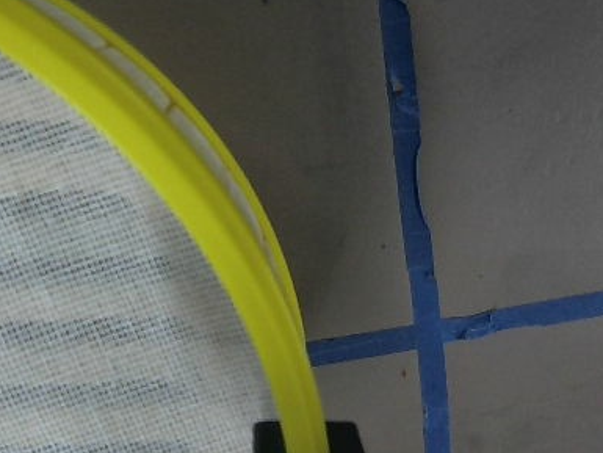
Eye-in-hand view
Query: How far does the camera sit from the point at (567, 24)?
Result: approximately 0.254 meters
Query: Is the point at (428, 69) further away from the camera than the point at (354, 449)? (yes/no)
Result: yes
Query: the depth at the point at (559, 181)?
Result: approximately 0.268 meters
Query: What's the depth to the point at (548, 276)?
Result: approximately 0.277 meters
